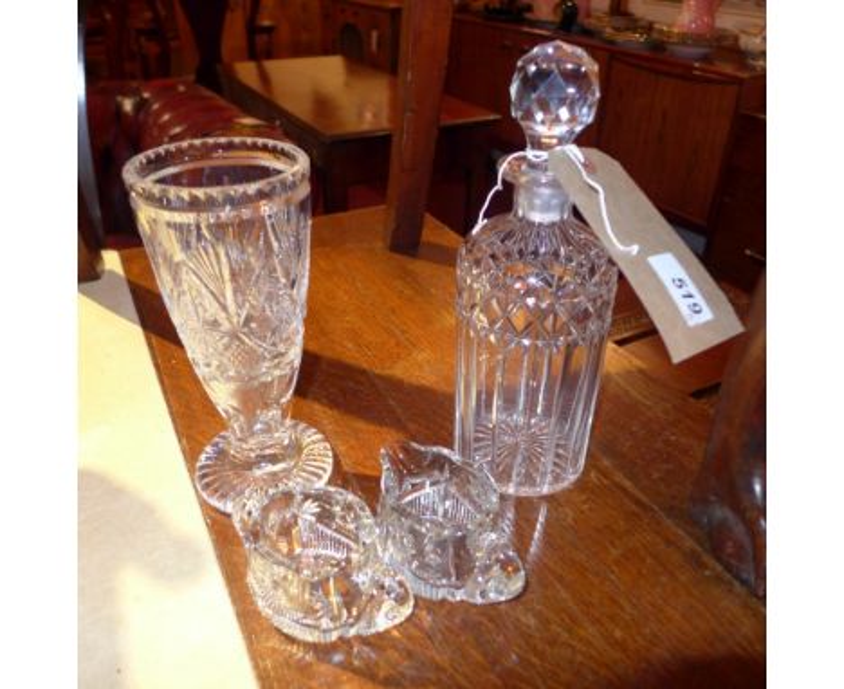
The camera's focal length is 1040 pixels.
Q1. Where along the depth axis is the clear glass object at pixel (534, 298), counting from the camera? In cm, please. Just the number.
A1. 61.1

Q2. Which is the more distant of the vase foot and the glass dish at pixel (318, 563)?
A2. vase foot

Q3. I'm trying to figure out if the surface at (318, 446) or the auction tag at pixel (651, 255) is closer to the camera. Which?
A3. auction tag at pixel (651, 255)

Q4. How much distance separates the camera from the faceted ball stopper? In cm, please. Just the number.
A4. 52.9

Q5. Estimate how far from the lens the surface at (264, 531) is. In cm, please. Just the number.
A5. 55.3

Q6. What's the distance from my viewpoint to the surface at (186, 260)? In cm, please. Just the number.
A6. 59.2

Q7. What's the depth of the surface at (648, 257) in this frame? In cm, please. Just the number.
A7. 51.0

